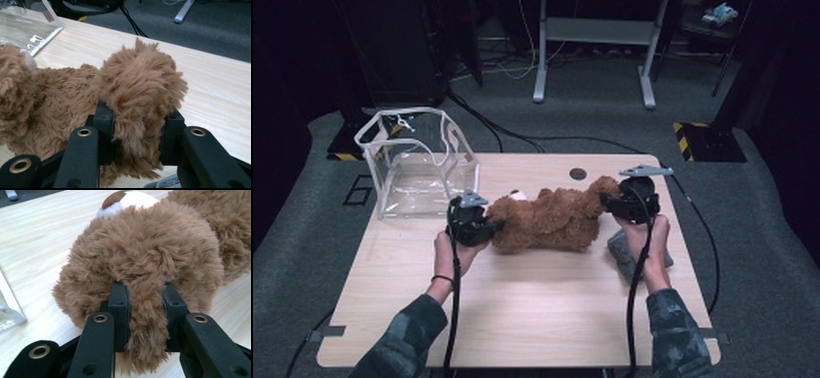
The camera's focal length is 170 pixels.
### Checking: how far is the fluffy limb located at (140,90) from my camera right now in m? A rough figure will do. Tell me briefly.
0.08 metres or so.

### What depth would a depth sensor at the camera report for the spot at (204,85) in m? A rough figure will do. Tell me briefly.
About 0.35 metres.

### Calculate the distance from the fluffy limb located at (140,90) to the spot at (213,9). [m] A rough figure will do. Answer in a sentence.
It comes to 2.04 metres.

